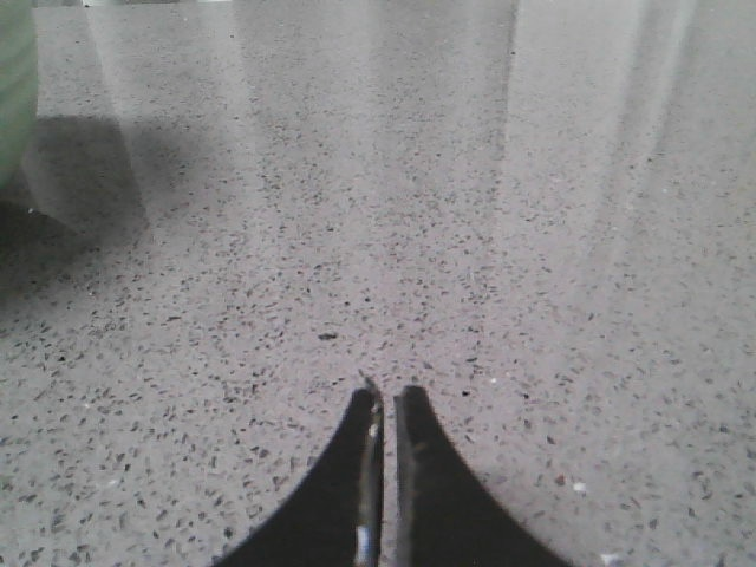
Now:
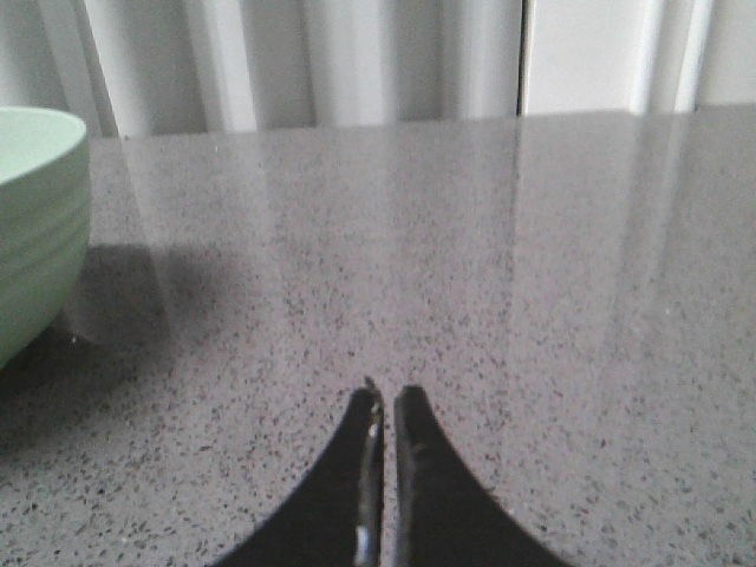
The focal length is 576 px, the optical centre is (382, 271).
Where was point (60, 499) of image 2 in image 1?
[18, 366]
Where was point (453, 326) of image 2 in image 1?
[438, 204]
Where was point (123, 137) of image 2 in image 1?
[83, 6]
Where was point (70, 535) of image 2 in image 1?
[28, 401]
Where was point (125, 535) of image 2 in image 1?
[88, 401]
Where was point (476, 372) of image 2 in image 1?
[462, 248]
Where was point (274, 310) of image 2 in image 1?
[248, 184]
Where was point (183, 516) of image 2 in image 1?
[150, 383]
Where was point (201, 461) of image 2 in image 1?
[169, 330]
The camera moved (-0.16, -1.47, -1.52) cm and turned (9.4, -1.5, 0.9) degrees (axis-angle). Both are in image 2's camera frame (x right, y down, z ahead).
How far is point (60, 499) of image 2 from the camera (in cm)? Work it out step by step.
Match in image 1: (18, 366)
Lens distortion: small
Corrected for the turn = (18, 366) rotated by (-9.4, 1.5, -0.9) degrees = (26, 470)
Shift in x = 26 − 60 = -34 px
Pixels from centre = 26 − 382 = -356 px
Depth = (focal length × move right − pixels from centre × move ahead) ÷ shift = (576 × (-0.16) − (-356) × (-1.52)) ÷ (-34) = (-92.16 − 541.12) ÷ (-34) = -633.28 ÷ (-34) = 18.6 cm
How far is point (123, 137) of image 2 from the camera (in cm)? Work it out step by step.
Match in image 1: (83, 6)
Lens distortion: small
Corrected for the turn = (83, 6) rotated by (-9.4, 1.5, -0.9) degrees = (115, 120)
Shift in y = 120 − 137 = -17 px
Pixels from centre = 120 − 271 = -151 px
Depth = (focal length × move down − pixels from centre × move ahead) ÷ shift = (576 × (-1.47) − (-151) × (-1.52)) ÷ (-17) = (-846.72 − 229.52) ÷ (-17) = -1076.24 ÷ (-17) = 63.3 cm
